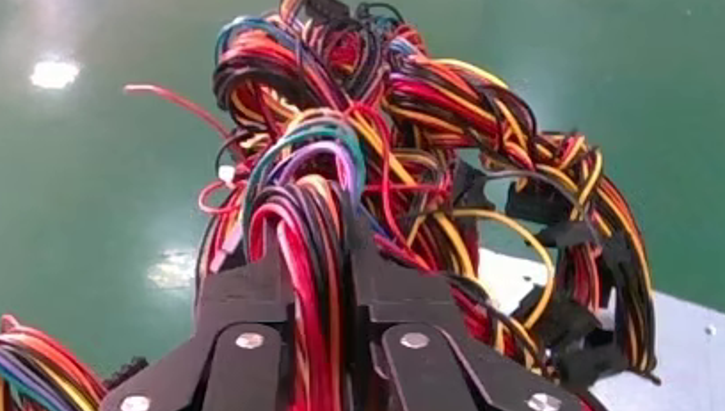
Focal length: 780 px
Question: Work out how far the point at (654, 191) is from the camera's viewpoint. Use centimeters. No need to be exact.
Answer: 250 cm

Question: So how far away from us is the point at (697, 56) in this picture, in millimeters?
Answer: 3115 mm

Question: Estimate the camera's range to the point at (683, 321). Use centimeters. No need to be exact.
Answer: 35 cm

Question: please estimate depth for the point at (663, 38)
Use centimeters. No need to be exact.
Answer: 320 cm

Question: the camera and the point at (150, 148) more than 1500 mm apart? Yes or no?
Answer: yes

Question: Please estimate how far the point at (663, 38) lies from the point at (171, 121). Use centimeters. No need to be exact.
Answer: 200 cm

